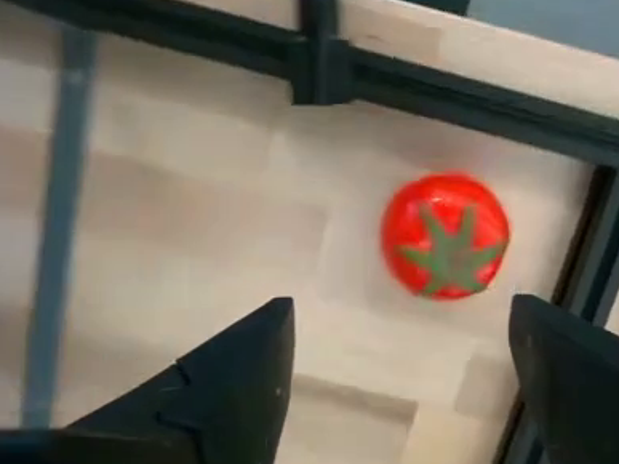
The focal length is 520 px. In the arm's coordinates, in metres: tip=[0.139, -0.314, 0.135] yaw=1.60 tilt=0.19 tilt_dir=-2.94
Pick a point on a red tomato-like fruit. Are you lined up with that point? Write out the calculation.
Red tomato-like fruit: pixel (443, 220)
Where the gripper would land: (399, 239)
Error right in the image ≈ 0.018 m
Error up in the image ≈ 0.007 m
Image right, in the arm's axes = (cos(yaw), sin(yaw)) = (cos(1.60), sin(1.60)) = (-0.029, 1.000)
Image up, in the arm's axes = (-sin(yaw), cos(yaw)) = (-1.000, -0.029)
Move = error right × image right + error up × image up = 0.018 × (-0.029, 1.000) + 0.007 × (-1.000, -0.029) = (-0.008, 0.018) m
Goal = tip + move = (0.139, -0.314) + (-0.008, 0.018) = (0.131, -0.296) m
Distance to move = √((-0.008)² + 0.018²) = 0.01970 m
Lined up (within 0.02 m)? 0.01970 < 0.02, so yes
